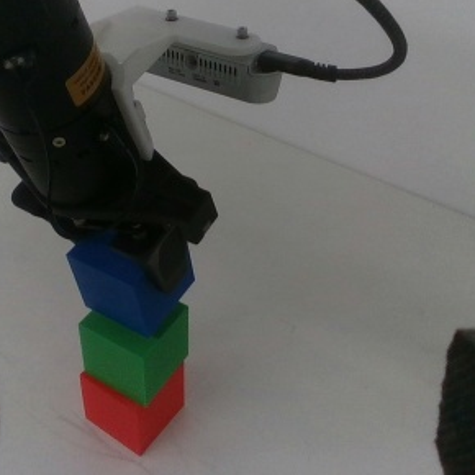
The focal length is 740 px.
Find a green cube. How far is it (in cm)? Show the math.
Pixel: (130, 361)
Edges: (84, 362), (186, 352)
Span in pixels = √((186 − 84)² + (362 − 352)²) = 102 px
True span ≈ 6.6 cm
Depth = focal length × true span ÷ span in pixels = 740 × 6.6 ÷ 102 = 47.9 cm
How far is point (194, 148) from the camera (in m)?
0.748
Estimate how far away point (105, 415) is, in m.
0.500
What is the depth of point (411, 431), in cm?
51.8
